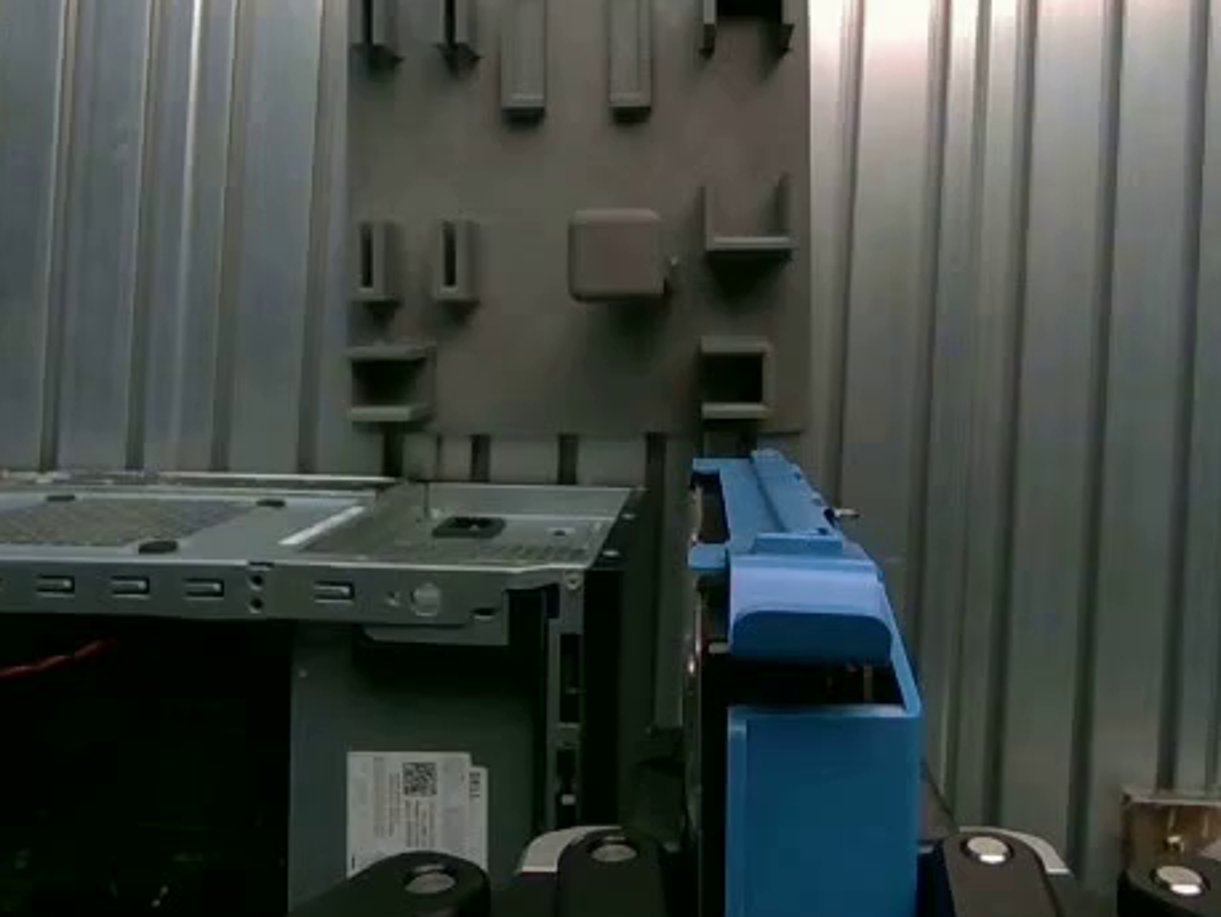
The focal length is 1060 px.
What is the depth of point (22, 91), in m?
0.479
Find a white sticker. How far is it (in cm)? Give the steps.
Position in the image: (409, 801)
Edges: (347, 813), (486, 813)
Size in the image = 486 - 347 = 139 px
Real size ≈ 4.2 cm
Depth = focal length · real size / size in the image = 1060 · 4.2 / 139 = 32.0 cm
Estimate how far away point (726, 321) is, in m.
0.471
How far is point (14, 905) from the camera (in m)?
0.447
